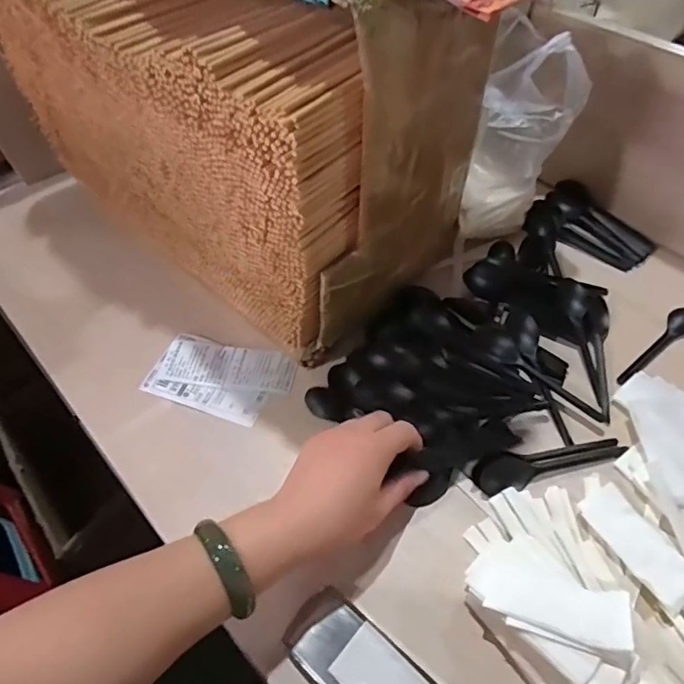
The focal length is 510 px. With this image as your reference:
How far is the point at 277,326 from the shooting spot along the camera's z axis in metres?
0.488

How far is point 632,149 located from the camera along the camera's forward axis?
55.7 cm

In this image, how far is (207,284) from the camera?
557 millimetres

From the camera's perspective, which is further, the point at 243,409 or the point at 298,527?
the point at 243,409

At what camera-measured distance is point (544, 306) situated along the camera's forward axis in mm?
536

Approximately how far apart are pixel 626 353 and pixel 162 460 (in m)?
0.473

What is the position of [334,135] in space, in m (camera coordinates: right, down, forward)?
(-0.005, -0.147, 0.356)

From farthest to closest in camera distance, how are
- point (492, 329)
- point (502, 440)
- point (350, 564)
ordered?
point (492, 329), point (502, 440), point (350, 564)

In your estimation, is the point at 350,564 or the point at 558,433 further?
the point at 558,433

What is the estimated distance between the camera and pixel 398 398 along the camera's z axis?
0.467m

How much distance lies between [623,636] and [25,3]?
2.369 feet

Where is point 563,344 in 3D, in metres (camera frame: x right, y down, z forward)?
(0.232, 0.003, 0.518)

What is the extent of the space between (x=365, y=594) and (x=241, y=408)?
0.206m

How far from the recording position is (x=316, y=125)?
1.112ft

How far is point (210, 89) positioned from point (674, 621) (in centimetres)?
51.5

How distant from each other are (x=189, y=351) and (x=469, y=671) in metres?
0.381

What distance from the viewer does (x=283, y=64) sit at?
37.2 centimetres

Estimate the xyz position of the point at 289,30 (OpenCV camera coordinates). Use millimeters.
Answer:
(-40, -242, 387)

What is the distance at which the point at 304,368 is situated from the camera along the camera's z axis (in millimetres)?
525

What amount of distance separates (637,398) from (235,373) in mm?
395

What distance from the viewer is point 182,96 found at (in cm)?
39.3

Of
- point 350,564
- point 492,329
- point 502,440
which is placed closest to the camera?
point 350,564

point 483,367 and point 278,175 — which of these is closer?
point 278,175
